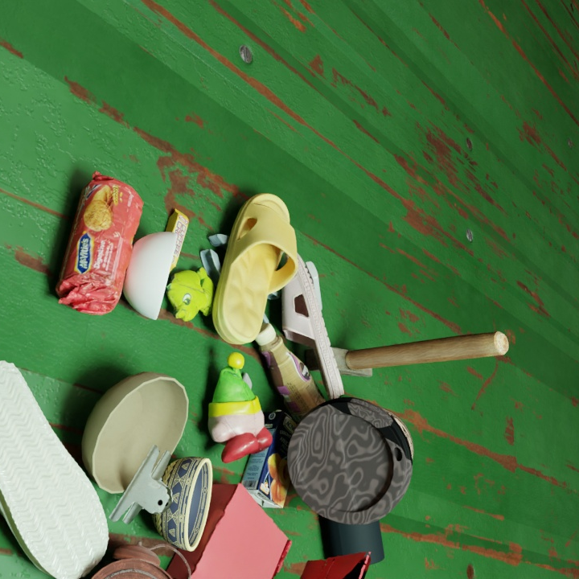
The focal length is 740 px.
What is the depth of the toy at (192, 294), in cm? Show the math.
Endpoints: (187, 269), (187, 322)
Physical size ≈ 7.3 cm
Size in the image = 322 - 269 = 53 px
Distance = focal length * physical size / size in the image = 740 * 7.3 / 53 = 101.9 cm
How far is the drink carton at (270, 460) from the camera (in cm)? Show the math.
Endpoints: (274, 410), (264, 507)
Physical size ≈ 14.4 cm
Size in the image = sqrt((274 - 264)^2 + (507 - 410)^2) = 98 px
Distance = focal length * physical size / size in the image = 740 * 14.4 / 98 = 108.7 cm
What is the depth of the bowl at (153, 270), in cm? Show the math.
Endpoints: (163, 231), (142, 316)
Physical size ≈ 11.1 cm
Size in the image = sqrt((163 - 142)^2 + (316 - 231)^2) = 88 px
Distance = focal length * physical size / size in the image = 740 * 11.1 / 88 = 93.3 cm
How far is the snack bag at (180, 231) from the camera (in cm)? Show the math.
Endpoints: (185, 214), (170, 270)
Physical size ≈ 8.0 cm
Size in the image = sqrt((185 - 170)^2 + (270 - 214)^2) = 58 px
Distance = focal length * physical size / size in the image = 740 * 8.0 / 58 = 102.1 cm
